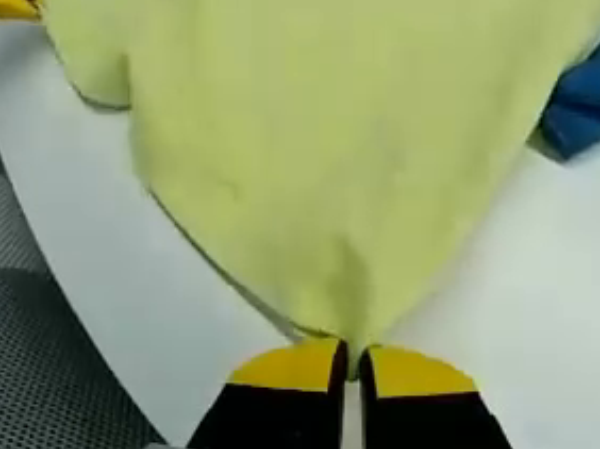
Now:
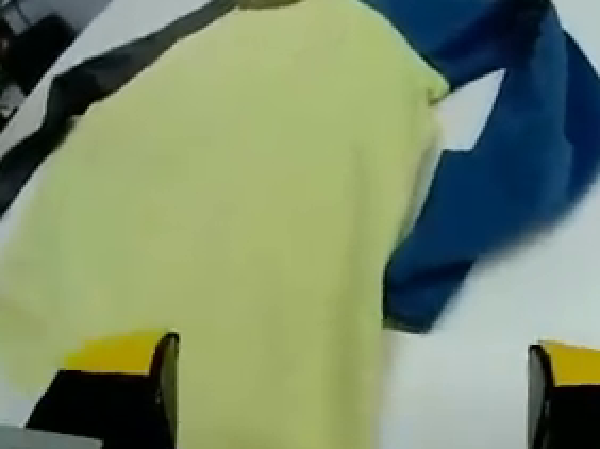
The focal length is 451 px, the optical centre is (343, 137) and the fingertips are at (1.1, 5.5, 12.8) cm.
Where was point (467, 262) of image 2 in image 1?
out of view
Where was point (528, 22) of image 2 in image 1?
out of view
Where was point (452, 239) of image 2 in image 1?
out of view
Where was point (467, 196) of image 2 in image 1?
out of view
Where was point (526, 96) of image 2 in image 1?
out of view
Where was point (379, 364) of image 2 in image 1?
[499, 185]
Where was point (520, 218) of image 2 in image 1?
out of view
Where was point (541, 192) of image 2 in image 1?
out of view
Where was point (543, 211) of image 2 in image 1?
out of view
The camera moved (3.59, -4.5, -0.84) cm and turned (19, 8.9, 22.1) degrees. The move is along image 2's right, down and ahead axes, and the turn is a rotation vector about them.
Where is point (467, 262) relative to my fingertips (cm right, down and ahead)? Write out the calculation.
In image 1: out of view, so can't triangulate
Estimated depth ≈ 18.1 cm
Right of the camera ≈ 5.2 cm
Down from the camera ≈ 5.3 cm
Offset = (right, down, depth) − fingertips = (5.2, 5.3, 18.1) − (1.1, 5.5, 12.8) = (4.1, -0.2, 5.3) cm
Would closing now pinch that exact spot? no
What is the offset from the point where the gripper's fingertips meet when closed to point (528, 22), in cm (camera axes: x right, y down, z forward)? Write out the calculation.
In image 1: out of view, so can't triangulate
Estimated depth ≈ 23.6 cm
Right of the camera ≈ 10.6 cm
Down from the camera ≈ -6.6 cm
Offset = (right, down, depth) − fingertips = (10.6, -6.6, 23.6) − (1.1, 5.5, 12.8) = (9.5, -12.1, 10.8) cm
Would closing now pinch that exact spot? no
